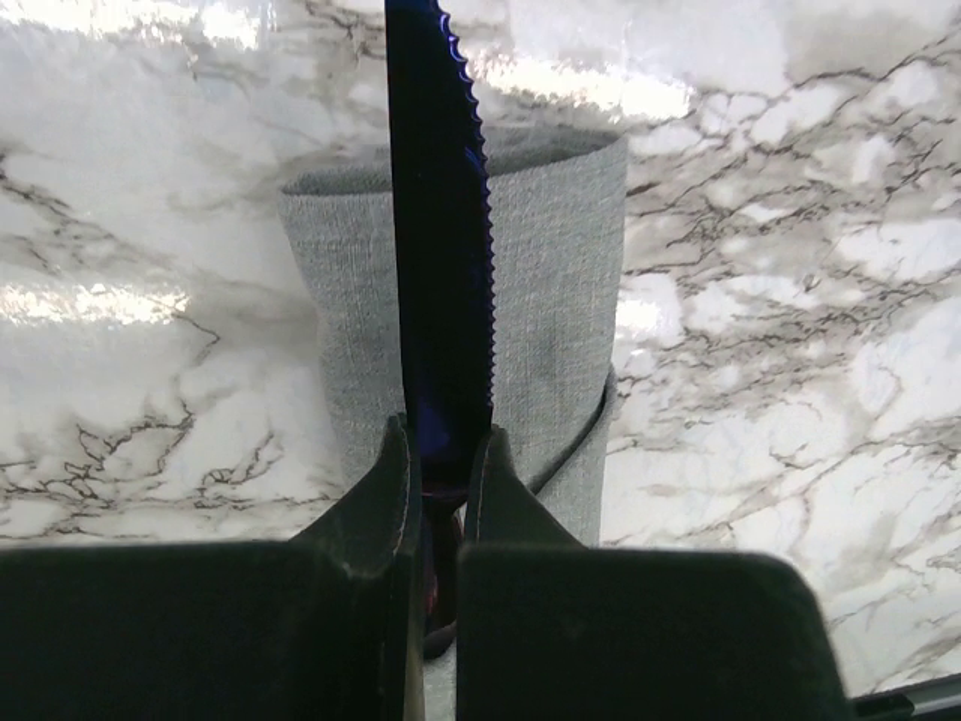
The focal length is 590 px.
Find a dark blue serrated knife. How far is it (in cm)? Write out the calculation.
Position in the image: (442, 226)
Edges: (401, 329), (491, 324)
Size in the image = √((491 − 401)² + (329 − 324)²) = 90 px
Physical size ≈ 1.8 cm
Distance = focal length × physical size ÷ size in the image = 590 × 1.8 ÷ 90 = 11.8 cm
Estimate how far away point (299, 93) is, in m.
0.15
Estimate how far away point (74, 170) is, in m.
0.14
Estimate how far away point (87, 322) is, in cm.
15.6
